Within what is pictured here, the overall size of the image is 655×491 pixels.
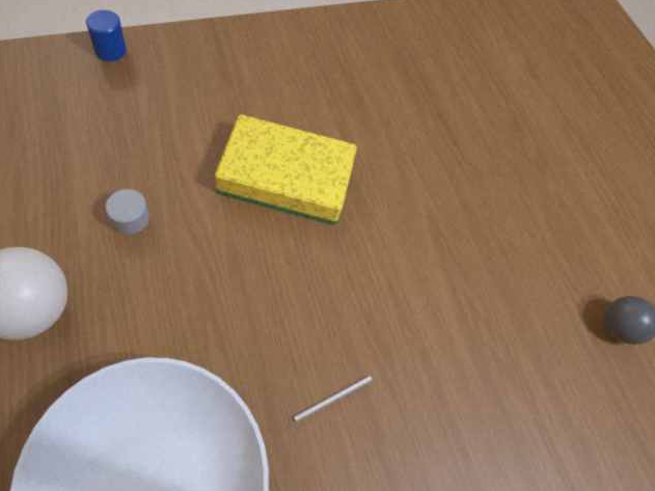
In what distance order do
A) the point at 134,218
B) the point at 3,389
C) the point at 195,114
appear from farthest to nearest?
1. the point at 195,114
2. the point at 134,218
3. the point at 3,389

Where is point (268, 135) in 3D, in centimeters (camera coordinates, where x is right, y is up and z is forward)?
(-5.4, 9.9, 47.2)

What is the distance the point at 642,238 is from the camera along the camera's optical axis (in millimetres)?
520

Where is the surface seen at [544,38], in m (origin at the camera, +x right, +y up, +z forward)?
(0.250, 0.240, 0.634)

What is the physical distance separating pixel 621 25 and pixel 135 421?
693 millimetres

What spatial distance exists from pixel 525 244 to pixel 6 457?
450 millimetres

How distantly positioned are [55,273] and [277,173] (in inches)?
7.62

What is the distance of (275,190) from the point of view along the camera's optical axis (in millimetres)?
447

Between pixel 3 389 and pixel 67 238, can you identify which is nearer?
pixel 3 389

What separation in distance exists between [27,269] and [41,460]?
0.410ft

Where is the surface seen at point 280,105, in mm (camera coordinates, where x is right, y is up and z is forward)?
(-47, 141, 529)

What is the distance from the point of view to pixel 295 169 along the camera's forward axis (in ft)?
1.51

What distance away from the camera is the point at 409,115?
1.798 ft

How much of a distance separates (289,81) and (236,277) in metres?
0.23

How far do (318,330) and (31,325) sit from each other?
0.21m

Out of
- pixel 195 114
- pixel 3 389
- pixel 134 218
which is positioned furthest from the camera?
pixel 195 114

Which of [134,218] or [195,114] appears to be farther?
[195,114]

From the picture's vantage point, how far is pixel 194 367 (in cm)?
36.0

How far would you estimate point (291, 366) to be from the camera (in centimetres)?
40.9

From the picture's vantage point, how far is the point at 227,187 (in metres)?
0.46

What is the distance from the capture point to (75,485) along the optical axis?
13.42 inches

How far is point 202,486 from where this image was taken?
357mm
